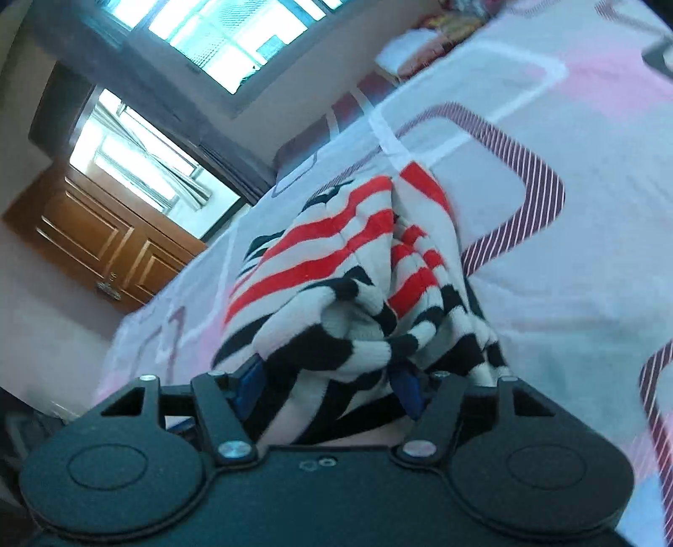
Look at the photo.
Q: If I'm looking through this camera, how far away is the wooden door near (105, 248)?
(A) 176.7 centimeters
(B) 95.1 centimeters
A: A
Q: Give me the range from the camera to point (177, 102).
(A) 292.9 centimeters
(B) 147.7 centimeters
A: B
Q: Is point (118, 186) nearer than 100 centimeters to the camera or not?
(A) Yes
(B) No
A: B
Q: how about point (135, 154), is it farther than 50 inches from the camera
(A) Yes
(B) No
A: A
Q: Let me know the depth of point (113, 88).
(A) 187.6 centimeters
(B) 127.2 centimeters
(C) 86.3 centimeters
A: B
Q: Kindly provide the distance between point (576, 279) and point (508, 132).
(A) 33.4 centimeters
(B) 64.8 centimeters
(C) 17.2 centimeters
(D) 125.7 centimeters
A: C
